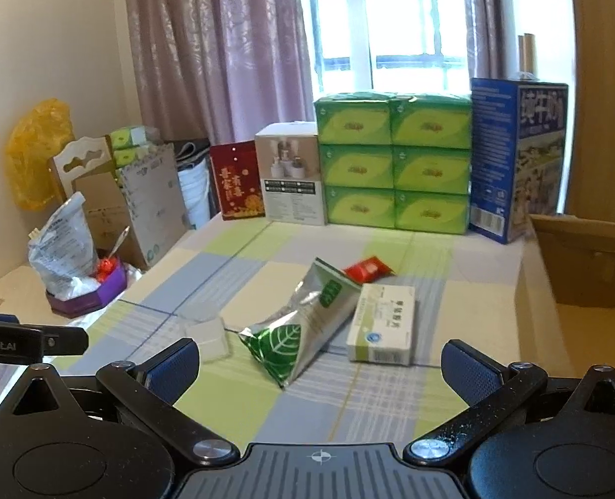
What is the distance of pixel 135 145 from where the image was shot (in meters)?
1.413

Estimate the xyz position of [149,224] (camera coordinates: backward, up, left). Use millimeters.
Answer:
(-1329, 97, 606)

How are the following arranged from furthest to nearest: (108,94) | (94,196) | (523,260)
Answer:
1. (108,94)
2. (94,196)
3. (523,260)

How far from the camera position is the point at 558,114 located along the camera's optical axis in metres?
0.547

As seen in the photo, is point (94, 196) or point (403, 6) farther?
point (403, 6)

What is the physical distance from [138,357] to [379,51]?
1662 mm

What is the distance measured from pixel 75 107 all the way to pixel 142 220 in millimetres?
958

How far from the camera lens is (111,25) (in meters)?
1.690

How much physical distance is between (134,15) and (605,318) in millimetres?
2280

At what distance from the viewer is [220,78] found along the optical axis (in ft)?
5.252

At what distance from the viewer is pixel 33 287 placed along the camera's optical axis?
119.4cm

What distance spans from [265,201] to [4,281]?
4.653 ft

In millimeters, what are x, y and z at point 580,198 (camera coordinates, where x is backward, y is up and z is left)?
(-629, 111, -578)

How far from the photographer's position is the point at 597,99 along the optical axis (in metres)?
0.523

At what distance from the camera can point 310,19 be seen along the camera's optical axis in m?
1.492

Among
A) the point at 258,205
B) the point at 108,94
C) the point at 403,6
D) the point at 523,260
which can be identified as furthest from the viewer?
the point at 108,94

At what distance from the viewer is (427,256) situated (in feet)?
1.927

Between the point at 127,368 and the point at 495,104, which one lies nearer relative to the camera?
the point at 127,368

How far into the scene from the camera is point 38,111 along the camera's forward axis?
4.122 ft

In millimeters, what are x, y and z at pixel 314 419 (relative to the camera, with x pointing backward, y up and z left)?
(-346, -170, -6)

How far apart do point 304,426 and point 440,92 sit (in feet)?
1.790

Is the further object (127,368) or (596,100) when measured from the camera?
(596,100)

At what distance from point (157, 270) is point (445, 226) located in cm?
52.9
